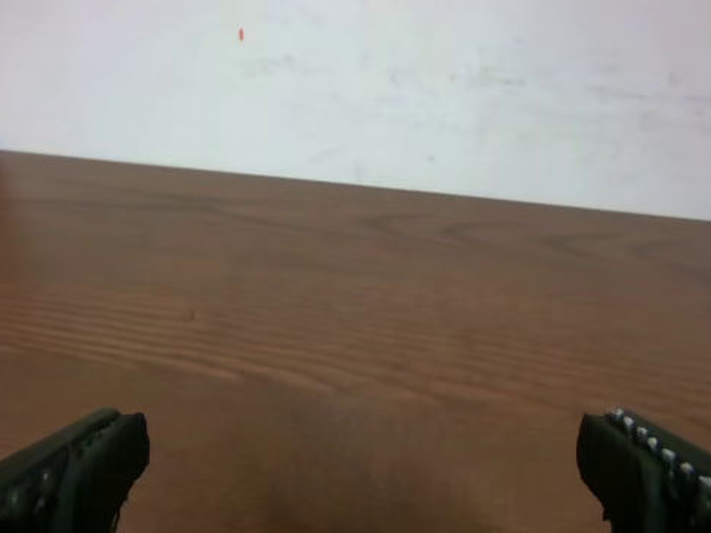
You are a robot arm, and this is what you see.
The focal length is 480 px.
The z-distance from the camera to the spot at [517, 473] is 10.9 inches.
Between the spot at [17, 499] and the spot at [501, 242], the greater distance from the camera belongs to the spot at [501, 242].
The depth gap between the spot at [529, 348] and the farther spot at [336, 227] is 5.9 inches.
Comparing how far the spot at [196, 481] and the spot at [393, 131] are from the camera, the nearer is the spot at [196, 481].
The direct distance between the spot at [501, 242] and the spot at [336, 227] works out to 7.0 inches.
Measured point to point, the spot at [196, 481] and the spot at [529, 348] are 9.9 inches apart.
